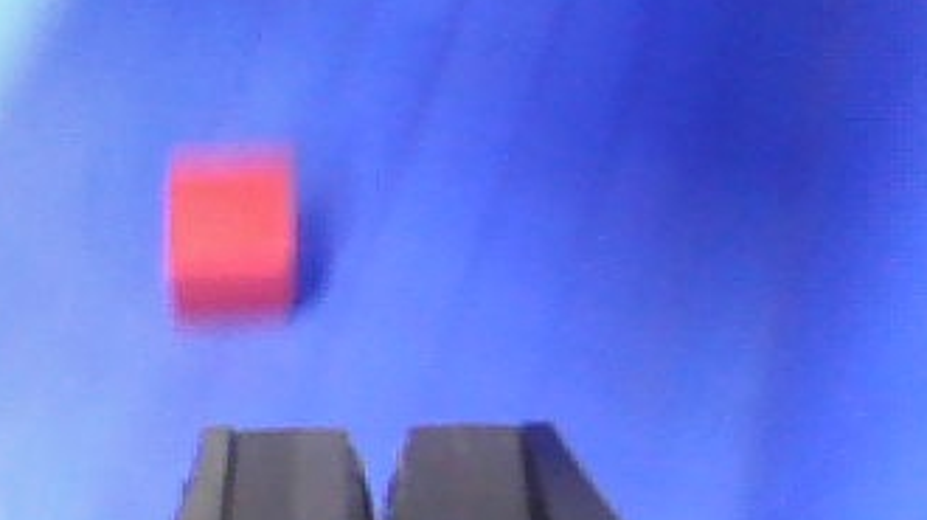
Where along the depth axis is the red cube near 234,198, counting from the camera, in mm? About 389 mm
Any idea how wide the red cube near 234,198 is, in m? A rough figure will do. About 0.04 m
